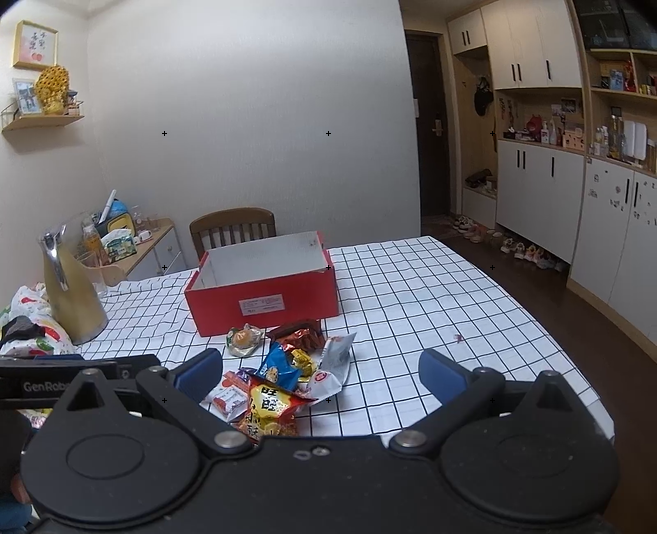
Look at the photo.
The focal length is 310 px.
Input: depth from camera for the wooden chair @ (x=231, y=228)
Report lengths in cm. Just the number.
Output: 144
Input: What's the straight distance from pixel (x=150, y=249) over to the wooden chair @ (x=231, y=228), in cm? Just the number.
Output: 45
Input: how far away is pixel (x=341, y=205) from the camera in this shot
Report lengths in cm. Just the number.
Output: 148
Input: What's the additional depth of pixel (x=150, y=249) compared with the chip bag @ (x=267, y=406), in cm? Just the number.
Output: 75
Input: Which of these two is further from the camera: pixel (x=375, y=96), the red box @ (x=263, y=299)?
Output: pixel (x=375, y=96)
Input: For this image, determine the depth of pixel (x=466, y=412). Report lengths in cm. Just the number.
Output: 6
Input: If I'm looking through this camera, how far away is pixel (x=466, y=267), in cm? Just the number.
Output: 69
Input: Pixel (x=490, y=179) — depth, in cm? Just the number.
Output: 259
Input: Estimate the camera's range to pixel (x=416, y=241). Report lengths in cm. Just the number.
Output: 86
